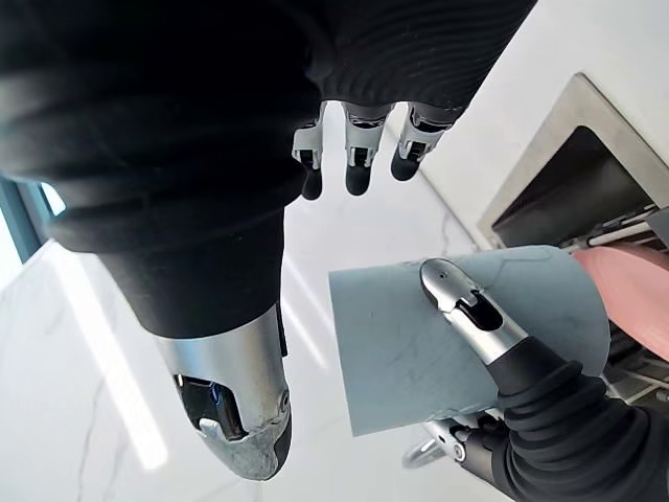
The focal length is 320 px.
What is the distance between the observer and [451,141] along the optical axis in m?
0.439

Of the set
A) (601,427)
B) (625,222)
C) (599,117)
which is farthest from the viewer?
(625,222)

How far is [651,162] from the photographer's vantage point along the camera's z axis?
0.177m

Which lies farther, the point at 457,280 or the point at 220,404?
the point at 457,280

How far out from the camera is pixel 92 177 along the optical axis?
1.83 inches

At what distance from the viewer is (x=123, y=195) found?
1.89 inches

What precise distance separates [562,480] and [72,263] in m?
0.987

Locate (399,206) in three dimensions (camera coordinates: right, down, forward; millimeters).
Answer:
(162, -127, 684)

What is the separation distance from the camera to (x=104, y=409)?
27.73 inches

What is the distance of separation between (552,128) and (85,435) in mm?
991

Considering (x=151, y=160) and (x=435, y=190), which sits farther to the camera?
(x=435, y=190)

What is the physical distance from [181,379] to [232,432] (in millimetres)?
16

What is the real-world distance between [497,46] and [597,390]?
0.117m

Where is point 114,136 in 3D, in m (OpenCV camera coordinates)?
(-0.029, -0.018, 0.043)

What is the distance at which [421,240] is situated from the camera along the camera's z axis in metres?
0.664

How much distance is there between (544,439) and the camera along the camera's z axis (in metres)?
0.115

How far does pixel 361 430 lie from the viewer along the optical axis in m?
0.143

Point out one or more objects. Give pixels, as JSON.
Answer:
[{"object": "cup", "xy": [457, 339]}]
